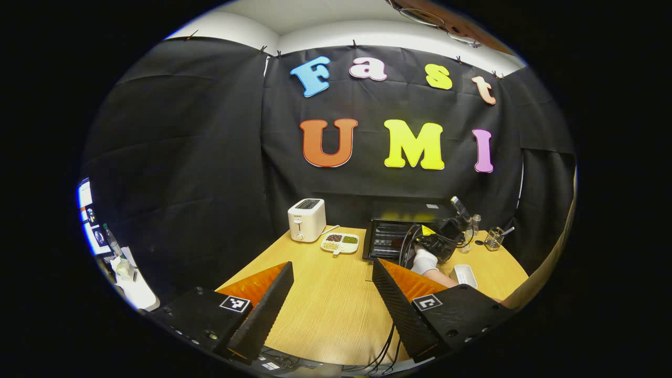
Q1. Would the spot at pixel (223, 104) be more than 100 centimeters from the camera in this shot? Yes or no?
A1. No.

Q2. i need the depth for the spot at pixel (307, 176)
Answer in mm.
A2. 908 millimeters.

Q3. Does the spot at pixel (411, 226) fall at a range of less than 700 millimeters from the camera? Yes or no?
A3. Yes.

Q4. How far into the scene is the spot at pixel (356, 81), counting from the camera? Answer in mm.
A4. 759 millimeters.

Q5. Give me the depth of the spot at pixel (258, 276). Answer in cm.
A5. 10.7 centimeters.

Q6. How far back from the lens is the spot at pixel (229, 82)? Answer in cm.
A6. 56.4 centimeters.

